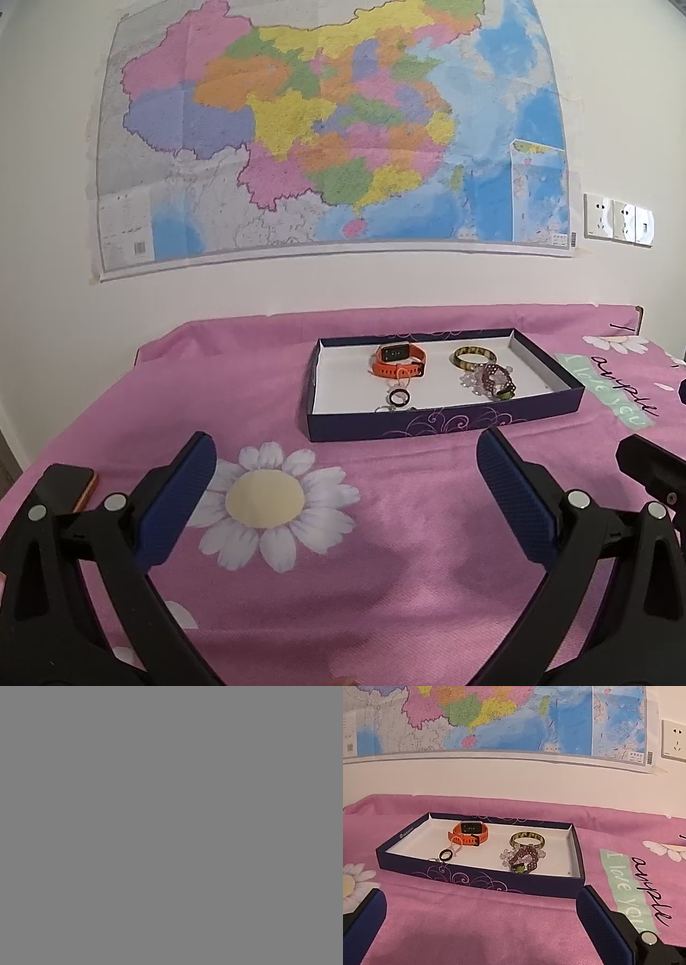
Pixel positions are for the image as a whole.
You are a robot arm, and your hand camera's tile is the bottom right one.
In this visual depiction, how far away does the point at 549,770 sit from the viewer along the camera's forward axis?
505 mm

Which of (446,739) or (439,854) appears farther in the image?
(446,739)

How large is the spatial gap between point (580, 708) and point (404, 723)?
427 mm

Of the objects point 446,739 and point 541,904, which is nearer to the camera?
point 541,904

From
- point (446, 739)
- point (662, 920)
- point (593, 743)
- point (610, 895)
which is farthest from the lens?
point (446, 739)

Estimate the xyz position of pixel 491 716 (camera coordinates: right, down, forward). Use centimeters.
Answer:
(-4.4, -24.2, 47.7)

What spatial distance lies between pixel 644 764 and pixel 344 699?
0.847 m

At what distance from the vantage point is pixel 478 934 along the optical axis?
0.218 m

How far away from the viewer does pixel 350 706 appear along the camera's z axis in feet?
1.633

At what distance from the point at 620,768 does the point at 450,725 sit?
402 mm

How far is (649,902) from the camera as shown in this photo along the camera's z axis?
26.4 centimetres

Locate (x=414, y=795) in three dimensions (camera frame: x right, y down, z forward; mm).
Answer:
(-258, -80, 563)

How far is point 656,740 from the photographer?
44.1cm

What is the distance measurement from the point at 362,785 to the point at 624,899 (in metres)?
0.709

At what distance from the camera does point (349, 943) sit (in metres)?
0.058

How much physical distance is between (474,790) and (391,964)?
43.5 cm

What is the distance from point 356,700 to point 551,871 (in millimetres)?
683

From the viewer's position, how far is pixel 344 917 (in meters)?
0.066

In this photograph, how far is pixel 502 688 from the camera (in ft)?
1.477

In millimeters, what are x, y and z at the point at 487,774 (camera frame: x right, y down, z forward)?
(-61, -119, 526)

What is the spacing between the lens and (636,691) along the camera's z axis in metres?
0.411

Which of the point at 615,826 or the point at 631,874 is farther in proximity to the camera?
the point at 615,826

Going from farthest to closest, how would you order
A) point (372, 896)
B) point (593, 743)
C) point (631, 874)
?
point (593, 743)
point (631, 874)
point (372, 896)
